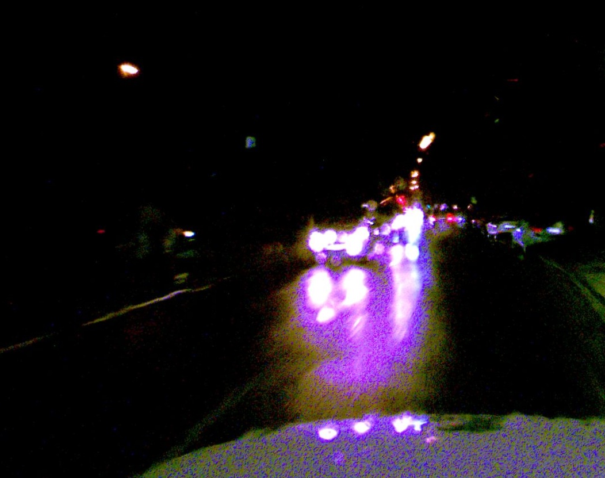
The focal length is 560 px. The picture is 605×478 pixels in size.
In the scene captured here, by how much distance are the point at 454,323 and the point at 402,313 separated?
108cm

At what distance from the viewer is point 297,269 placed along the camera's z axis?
1600cm

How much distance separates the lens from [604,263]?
15582 millimetres

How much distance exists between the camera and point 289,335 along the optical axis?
289 inches

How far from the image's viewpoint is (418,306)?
342 inches

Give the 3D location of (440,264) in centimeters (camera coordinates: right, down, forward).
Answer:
(394, 75, 1592)

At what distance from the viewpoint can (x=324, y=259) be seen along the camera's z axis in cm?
1774

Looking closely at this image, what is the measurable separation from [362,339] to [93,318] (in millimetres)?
4801

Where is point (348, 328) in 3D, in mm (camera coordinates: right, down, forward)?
(619, 1171, 7634)

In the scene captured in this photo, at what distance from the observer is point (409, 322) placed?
7.77 meters

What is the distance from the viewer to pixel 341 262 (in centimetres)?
1770

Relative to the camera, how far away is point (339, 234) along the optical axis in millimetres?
17830

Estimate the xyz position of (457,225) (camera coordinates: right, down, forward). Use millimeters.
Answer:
(17674, -1458, 63135)

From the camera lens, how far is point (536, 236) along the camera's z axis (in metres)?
19.8

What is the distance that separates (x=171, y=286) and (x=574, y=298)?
8150 millimetres
